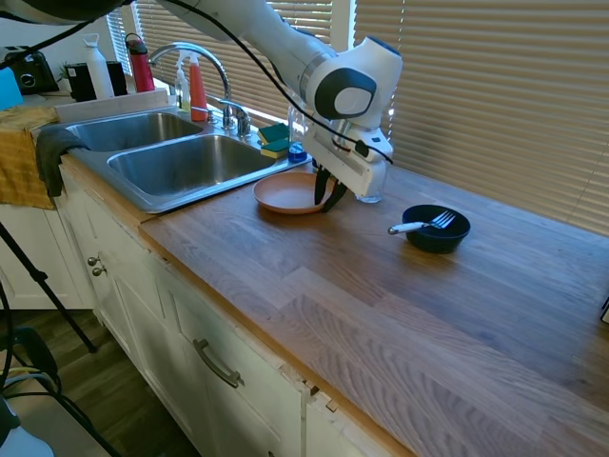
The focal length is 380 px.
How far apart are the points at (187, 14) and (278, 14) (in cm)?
20.5
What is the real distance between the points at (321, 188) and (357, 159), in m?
0.140
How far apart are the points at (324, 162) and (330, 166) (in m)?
0.020
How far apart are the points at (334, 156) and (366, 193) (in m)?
0.103
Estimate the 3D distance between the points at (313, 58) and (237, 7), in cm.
19.6
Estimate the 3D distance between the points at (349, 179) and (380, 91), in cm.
16.8
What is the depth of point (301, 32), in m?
0.608
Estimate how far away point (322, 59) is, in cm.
56.5
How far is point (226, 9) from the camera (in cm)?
39.6
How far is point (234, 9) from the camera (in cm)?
40.0
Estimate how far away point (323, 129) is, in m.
0.736
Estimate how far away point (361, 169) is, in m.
0.691
